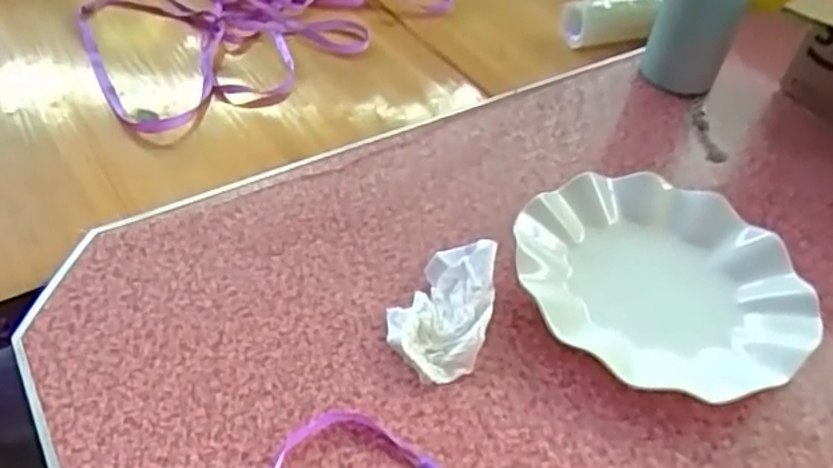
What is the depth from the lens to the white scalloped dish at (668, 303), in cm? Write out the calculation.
Edges: (533, 198), (797, 372)
Actual size across the line of sight: about 21.4 cm
Apparent size = sqrt((797 - 533)^2 + (372 - 198)^2) = 316 px
Focal length: about 760 px
Depth = focal length * actual size / apparent size = 760 * 21.4 / 316 = 51.5 cm
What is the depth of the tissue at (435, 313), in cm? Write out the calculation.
Edges: (479, 239), (436, 384)
Actual size across the line of sight: about 9.8 cm
Apparent size = sqrt((479 - 436)^2 + (384 - 239)^2) = 151 px
Depth = focal length * actual size / apparent size = 760 * 9.8 / 151 = 49.3 cm
